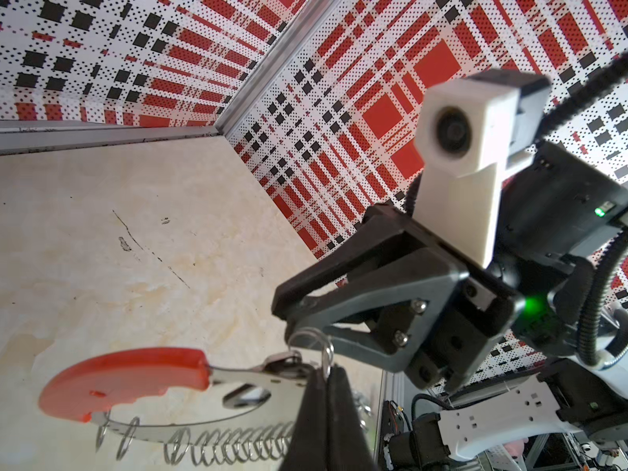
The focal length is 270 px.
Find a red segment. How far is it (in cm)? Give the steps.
Position in the image: (382, 116)
Edge pixels: (372, 105), (392, 127)
Span in pixels = sqrt((392 - 372)**2 + (127 - 105)**2) = 30 px
Real span ~ 6.7 cm
Depth = focal length * real span / span in pixels = 270 * 6.7 / 30 = 60.3 cm
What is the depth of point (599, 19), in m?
0.47
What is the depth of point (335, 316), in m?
0.12
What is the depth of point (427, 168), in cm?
14.9
